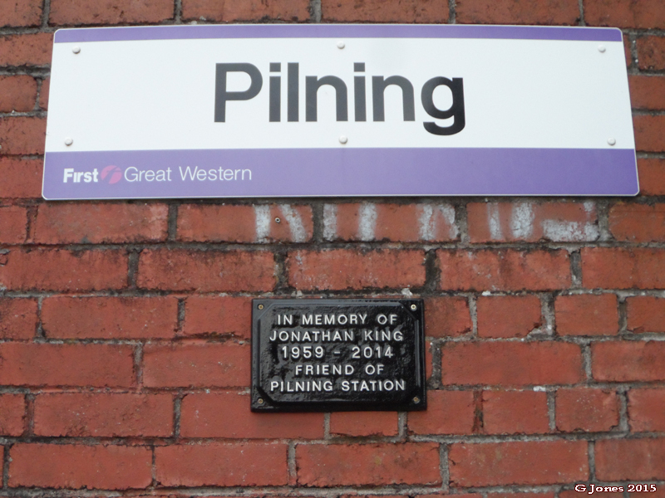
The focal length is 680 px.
Estimate the physical length of the railway station sign seen at <338, 111> from the picture.
[1] 14.1 inches
[2] 36.8 inches
[3] 8.8 inches
[4] 22.8 inches
2
Which object is longer along its longest side, the red brick seen at <367, 464> or the black plaque seen at <337, 355>?
[1] the red brick
[2] the black plaque
2
